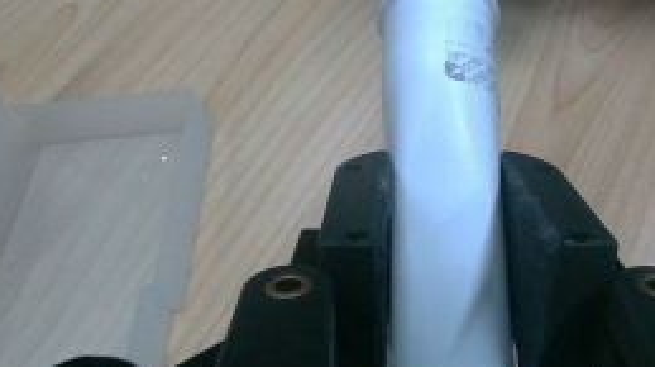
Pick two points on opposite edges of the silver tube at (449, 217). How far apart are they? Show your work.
True size: about 1.8 cm
Edges: (394, 218), (502, 217)
Size in the image = sqrt((502 - 394)^2 + (218 - 217)^2) = 108 px
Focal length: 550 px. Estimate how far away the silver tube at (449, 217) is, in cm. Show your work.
Depth = focal length * true size / size in the image = 550 * 1.8 / 108 = 9.2 cm
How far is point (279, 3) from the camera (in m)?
0.241
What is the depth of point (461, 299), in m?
0.084
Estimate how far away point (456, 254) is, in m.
0.086
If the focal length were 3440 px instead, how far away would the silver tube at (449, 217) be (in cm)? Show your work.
Depth = focal length * true size / size in the image = 3440 * 1.8 / 108 = 57.3 cm
